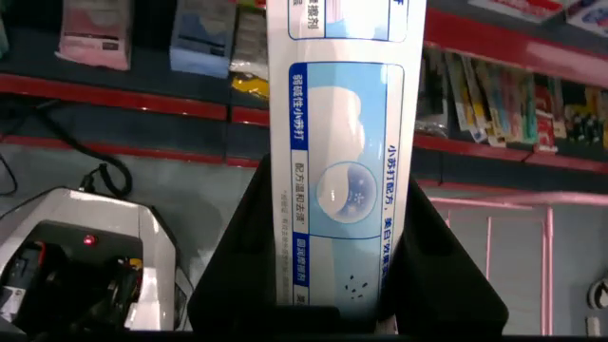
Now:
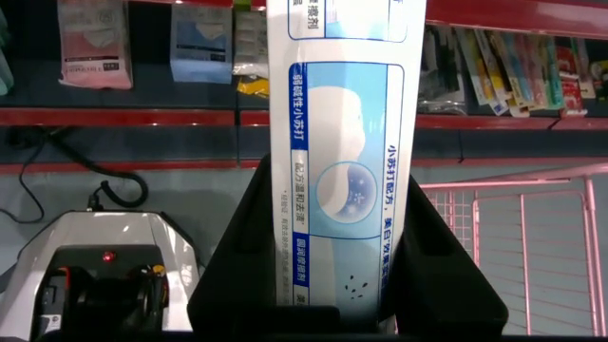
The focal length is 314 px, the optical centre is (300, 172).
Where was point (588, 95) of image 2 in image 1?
[560, 134]
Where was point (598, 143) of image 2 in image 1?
[568, 182]
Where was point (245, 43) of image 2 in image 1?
[245, 42]
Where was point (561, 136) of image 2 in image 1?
[533, 169]
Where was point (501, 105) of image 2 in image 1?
[480, 133]
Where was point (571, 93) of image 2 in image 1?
[545, 130]
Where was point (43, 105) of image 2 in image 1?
[35, 75]
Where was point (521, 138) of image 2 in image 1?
[498, 168]
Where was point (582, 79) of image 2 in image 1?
[556, 118]
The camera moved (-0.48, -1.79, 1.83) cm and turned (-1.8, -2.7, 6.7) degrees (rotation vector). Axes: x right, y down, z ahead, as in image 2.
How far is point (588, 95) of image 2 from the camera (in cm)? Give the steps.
Same point in image 1: (560, 134)
Lens distortion: small
With the camera's turn undone = (560, 134) rotated by (1.8, 2.7, -6.7) degrees = (580, 90)
Parallax in x = 580 - 588 = -8 px, too small to triangulate
Estimated depth ≈ 85.3 cm
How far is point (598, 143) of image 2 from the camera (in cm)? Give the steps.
Same point in image 1: (568, 182)
Lens distortion: small
With the camera's turn undone = (568, 182) rotated by (1.8, 2.7, -6.7) degrees = (594, 139)
Parallax in x = 594 - 598 = -4 px, too small to triangulate
Estimated depth ≈ 133.3 cm
